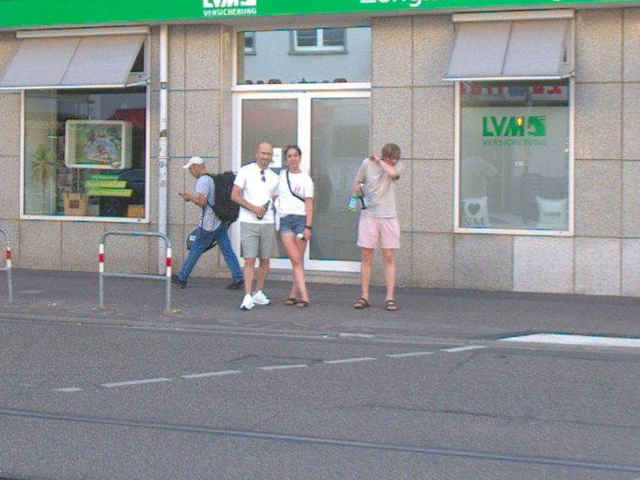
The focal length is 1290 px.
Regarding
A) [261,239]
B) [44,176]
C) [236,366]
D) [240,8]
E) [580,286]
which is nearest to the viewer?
[236,366]

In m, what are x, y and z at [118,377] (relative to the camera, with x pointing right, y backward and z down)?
(-1.54, -9.92, 1.00)

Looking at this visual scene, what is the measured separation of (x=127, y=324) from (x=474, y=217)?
4.76 meters

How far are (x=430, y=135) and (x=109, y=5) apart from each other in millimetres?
4781

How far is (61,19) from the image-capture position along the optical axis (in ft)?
57.9

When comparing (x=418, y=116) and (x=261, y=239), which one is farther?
(x=418, y=116)

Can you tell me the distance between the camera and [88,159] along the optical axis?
18791 mm

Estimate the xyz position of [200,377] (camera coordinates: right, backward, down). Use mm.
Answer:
(-939, -10209, 1023)

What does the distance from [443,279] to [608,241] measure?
6.82 ft

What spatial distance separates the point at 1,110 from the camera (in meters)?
18.6

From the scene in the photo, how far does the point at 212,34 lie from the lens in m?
17.3

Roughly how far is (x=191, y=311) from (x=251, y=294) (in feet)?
2.57

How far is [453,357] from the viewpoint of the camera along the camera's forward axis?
1149 cm

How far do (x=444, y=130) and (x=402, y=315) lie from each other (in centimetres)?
275

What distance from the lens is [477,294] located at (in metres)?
16.0

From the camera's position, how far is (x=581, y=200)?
15484 mm

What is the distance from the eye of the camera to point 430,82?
16.1 meters

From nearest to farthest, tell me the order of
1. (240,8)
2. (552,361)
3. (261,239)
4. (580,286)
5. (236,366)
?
(236,366)
(552,361)
(261,239)
(580,286)
(240,8)

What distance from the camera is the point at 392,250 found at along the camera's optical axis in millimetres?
14283

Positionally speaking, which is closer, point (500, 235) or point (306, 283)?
point (306, 283)

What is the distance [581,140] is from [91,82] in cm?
659

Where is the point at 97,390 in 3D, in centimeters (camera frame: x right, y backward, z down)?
(-160, -933, 102)

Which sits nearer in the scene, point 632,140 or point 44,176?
point 632,140
